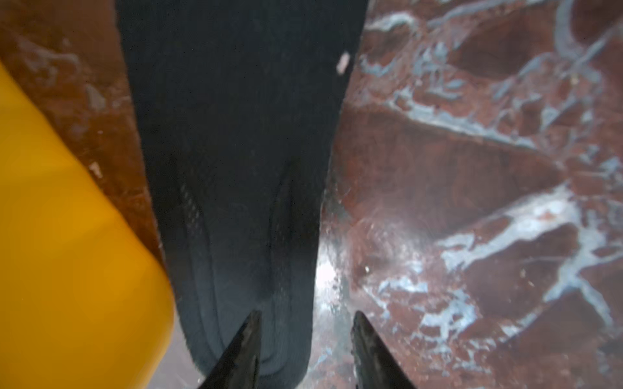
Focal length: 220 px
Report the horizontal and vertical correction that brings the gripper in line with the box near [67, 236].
Left 3.1 inches / up 1.7 inches
